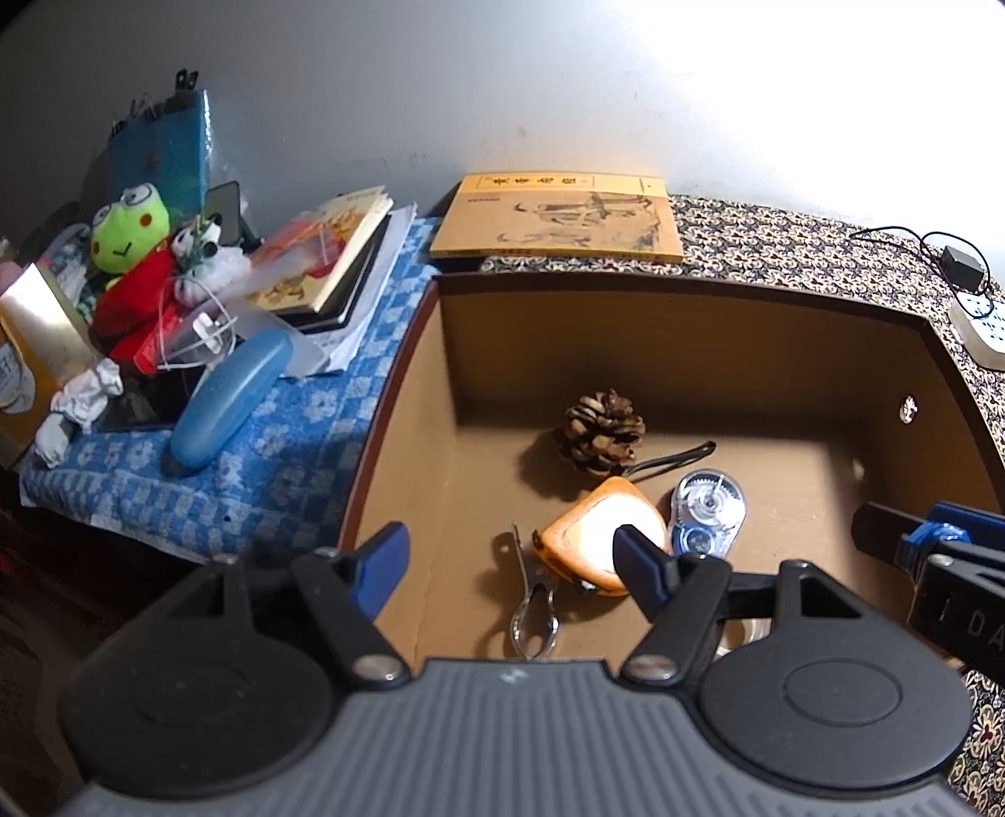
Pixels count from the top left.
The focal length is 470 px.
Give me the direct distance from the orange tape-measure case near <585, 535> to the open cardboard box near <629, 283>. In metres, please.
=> Approximately 0.132 meters
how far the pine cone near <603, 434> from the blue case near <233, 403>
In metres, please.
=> Approximately 0.289 meters
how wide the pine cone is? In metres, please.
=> Approximately 0.049 meters
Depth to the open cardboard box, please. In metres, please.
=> Approximately 0.237 meters
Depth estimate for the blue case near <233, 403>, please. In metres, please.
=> Approximately 0.331 meters
